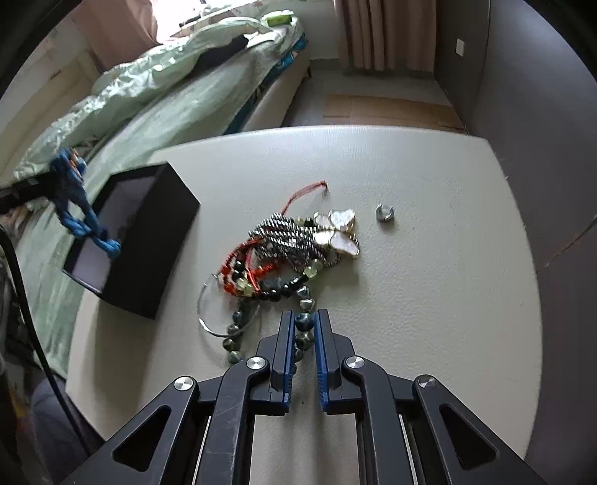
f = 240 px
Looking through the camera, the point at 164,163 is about 161 millimetres away.
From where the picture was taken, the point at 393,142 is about 198 millimetres away.
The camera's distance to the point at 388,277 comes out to 140 millimetres.
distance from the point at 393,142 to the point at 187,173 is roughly 222 millimetres
